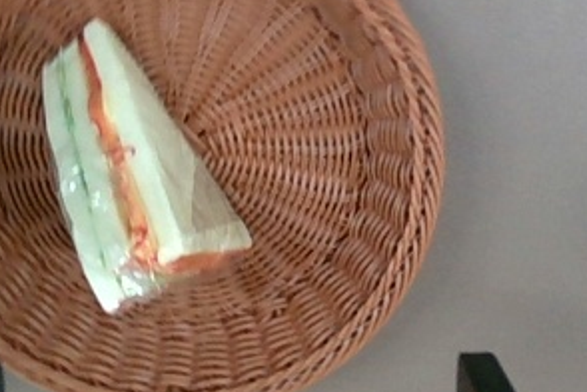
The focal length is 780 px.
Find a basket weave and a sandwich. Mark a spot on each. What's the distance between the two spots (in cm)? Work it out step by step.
Basket weave: at (278, 51), depth: about 42.7 cm
Sandwich: at (154, 223), depth: about 34.3 cm
Difference in the image plane: about 9.6 cm
Depth difference = 42.7 - 34.3 = 8.4 cm
Straight-line distance = sqrt(difference in the image plane^2 + depth difference^2) = sqrt(9.6^2 + 8.4^2) = 12.8 cm
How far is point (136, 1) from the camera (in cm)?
42.3
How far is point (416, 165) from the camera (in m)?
0.396
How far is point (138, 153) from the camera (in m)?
0.361
